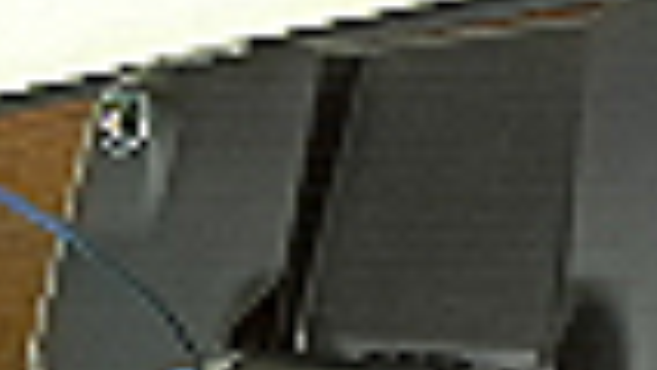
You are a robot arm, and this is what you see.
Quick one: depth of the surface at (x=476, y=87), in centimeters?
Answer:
58.4
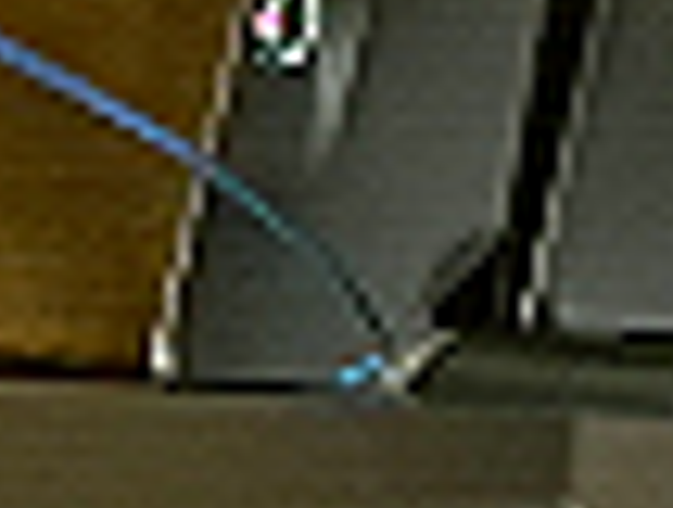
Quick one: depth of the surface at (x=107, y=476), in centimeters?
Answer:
21.0
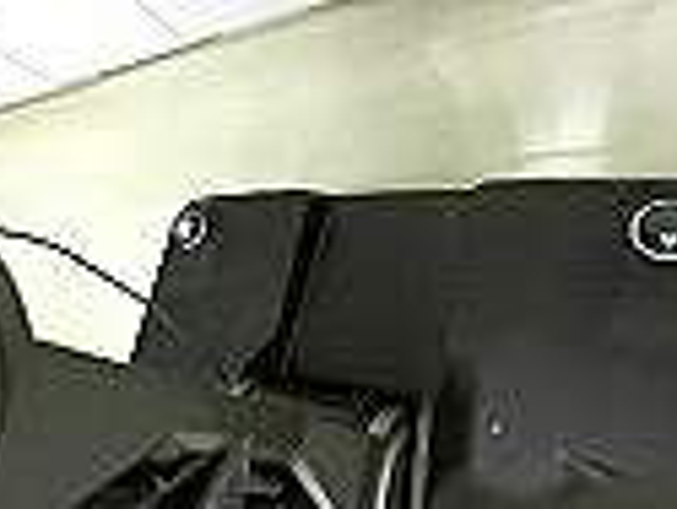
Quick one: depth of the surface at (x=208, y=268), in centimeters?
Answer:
64.0
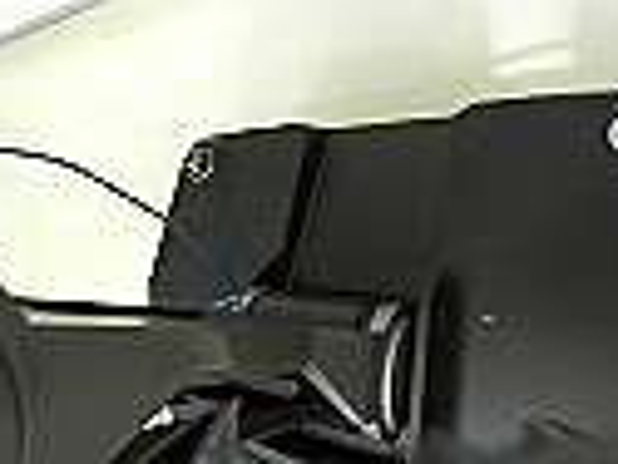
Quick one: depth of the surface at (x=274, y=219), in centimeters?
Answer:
57.9
